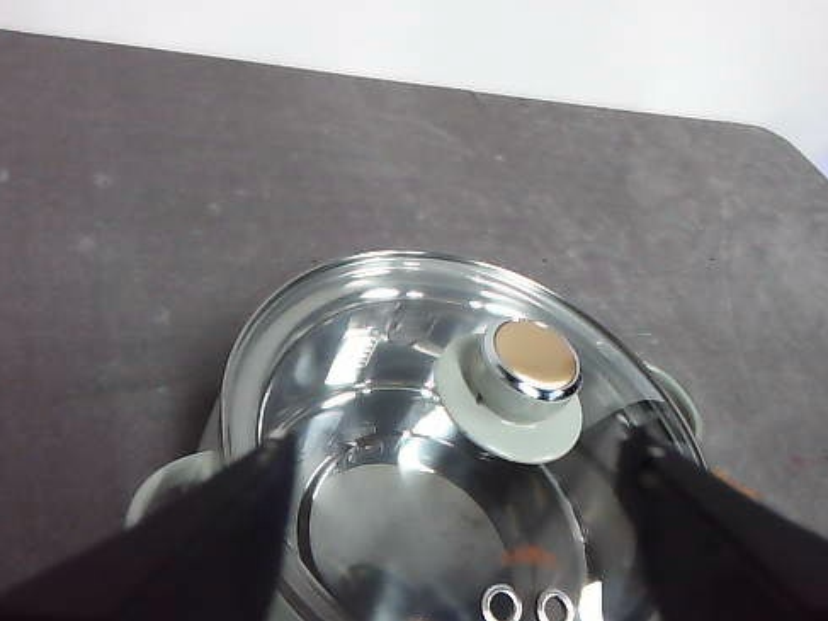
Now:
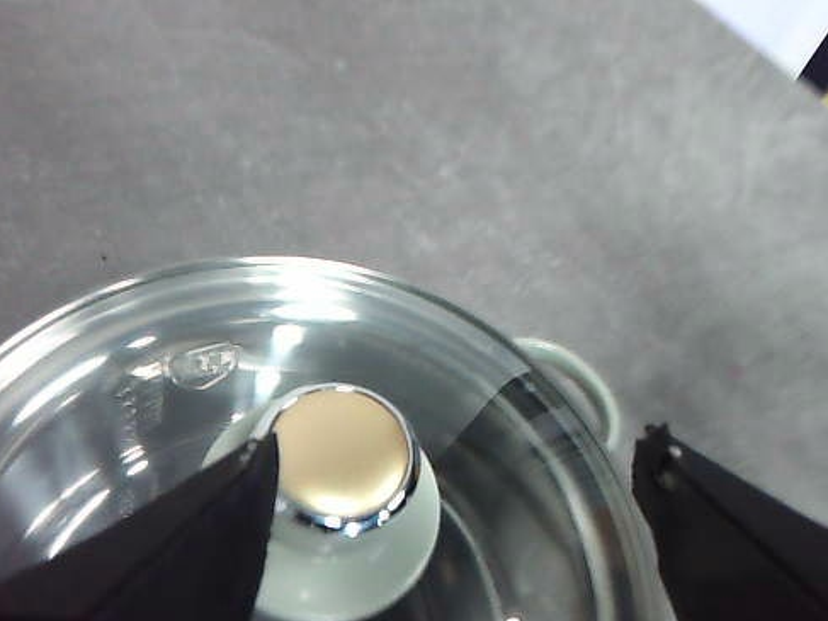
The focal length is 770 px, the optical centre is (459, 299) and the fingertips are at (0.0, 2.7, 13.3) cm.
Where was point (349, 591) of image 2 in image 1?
[517, 443]
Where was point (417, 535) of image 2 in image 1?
[560, 432]
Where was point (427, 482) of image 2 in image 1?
[576, 401]
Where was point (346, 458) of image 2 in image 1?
[534, 361]
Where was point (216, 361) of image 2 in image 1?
[426, 329]
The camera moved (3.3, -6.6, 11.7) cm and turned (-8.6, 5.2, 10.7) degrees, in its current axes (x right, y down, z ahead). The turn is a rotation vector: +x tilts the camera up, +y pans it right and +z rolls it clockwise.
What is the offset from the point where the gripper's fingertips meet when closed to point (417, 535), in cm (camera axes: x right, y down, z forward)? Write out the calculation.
In image 1: (560, 432)
Lens distortion: small
Corrected for the turn = (560, 432) rotated by (8.6, -5.2, -10.7) degrees = (501, 301)
Parallax in y = 301 - 535 = -234 px
Pixels from centre = 301 - 299 = 2 px
Depth = (focal length * move down - pixels from centre * move ahead) / parallax = (770 * (-6.6) - 2 * 11.7) / (-234) = (-5082 - 23.4) / (-234) = -5105.4 / (-234) = 21.8 cm
Right of the camera = (x - centre x) * depth / focal length = (417 - 459) * 21.8 / 770 = -1.2 cm
Down from the camera = (y - centre y) * depth / focal length = (535 - 299) * 21.8 / 770 = 6.7 cm
Offset = (right, down, depth) - fingertips = (-1.2, 6.7, 21.8) - (0.0, 2.7, 13.3) = (-1.2, 4.0, 8.5) cm
Between the fingers? no
